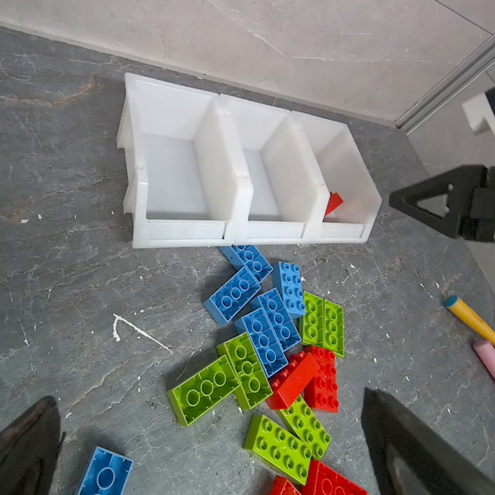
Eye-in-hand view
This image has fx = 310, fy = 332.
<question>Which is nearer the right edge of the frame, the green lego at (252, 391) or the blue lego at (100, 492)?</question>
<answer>the green lego</answer>
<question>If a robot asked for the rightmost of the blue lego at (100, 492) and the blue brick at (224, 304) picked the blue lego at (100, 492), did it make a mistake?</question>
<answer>yes</answer>
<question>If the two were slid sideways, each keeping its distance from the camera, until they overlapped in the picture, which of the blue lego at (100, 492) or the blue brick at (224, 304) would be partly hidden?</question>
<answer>the blue brick</answer>
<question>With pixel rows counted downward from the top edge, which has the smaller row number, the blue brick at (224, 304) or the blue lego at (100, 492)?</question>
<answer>the blue brick</answer>
